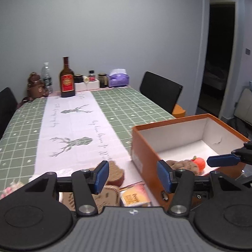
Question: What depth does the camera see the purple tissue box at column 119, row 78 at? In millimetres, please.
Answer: 1100 millimeters

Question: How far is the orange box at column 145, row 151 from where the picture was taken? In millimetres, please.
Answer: 354 millimeters

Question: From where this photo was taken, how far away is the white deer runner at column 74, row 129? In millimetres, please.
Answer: 605 millimeters

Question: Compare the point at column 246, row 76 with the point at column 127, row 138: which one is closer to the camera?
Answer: The point at column 127, row 138

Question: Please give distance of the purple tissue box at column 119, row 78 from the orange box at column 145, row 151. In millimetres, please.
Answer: 853 millimeters

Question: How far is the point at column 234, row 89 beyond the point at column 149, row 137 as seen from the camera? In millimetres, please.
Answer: 1571 millimeters

